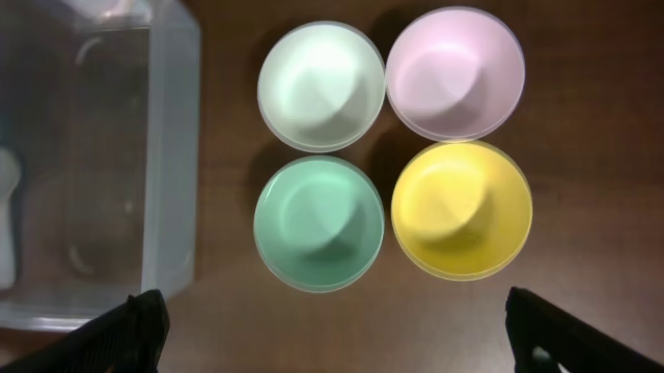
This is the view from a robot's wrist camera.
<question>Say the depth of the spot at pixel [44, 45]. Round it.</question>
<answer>Its depth is about 41 cm.</answer>
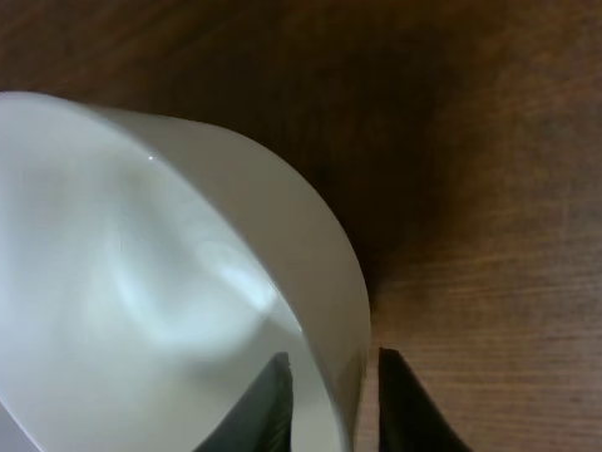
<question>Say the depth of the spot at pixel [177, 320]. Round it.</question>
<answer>Its depth is about 14 cm.</answer>
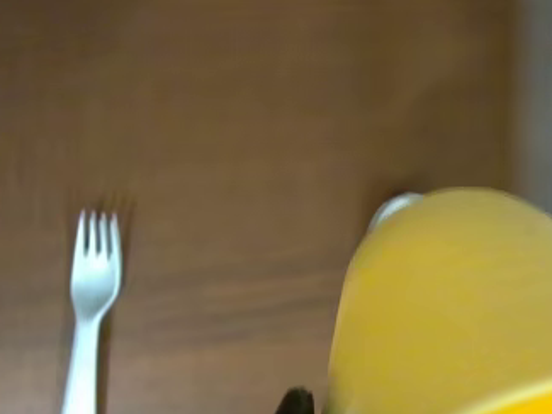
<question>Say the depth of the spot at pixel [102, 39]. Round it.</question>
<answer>Its depth is about 30 cm.</answer>
